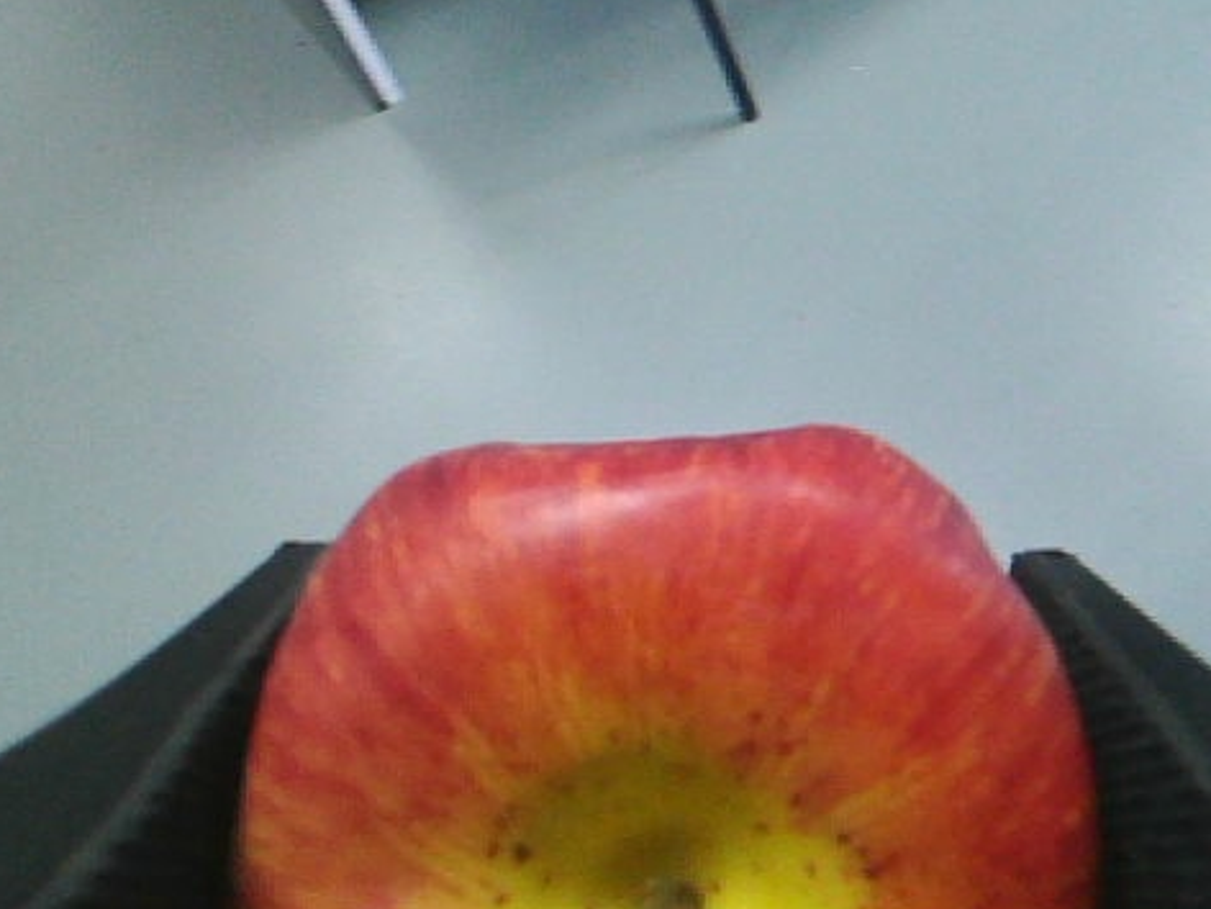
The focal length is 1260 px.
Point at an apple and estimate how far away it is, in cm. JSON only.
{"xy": [670, 707], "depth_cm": 8.8}
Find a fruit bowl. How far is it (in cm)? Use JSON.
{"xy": [73, 856], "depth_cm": 6.9}
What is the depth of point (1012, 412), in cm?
121.4
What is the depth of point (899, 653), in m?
0.09
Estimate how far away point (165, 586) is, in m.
1.28
